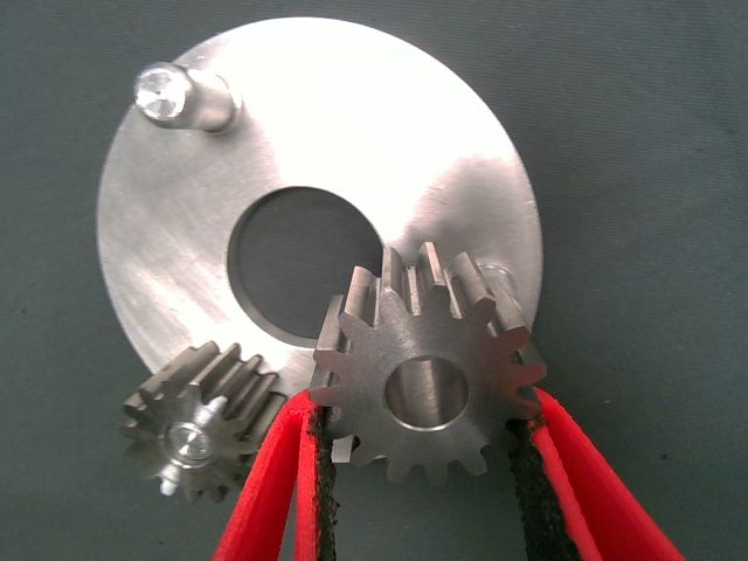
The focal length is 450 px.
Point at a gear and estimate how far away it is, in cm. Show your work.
Pixel: (437, 320)
Opposite edges: (345, 297), (501, 444)
Span in the image = sqrt((501 - 345)**2 + (444 - 297)**2) = 214 px
Physical span ~ 3.9 cm
Depth = focal length * physical span / span in the image = 450 * 3.9 / 214 = 8.2 cm
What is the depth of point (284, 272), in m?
0.14
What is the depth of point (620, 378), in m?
0.14
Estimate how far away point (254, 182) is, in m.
0.13
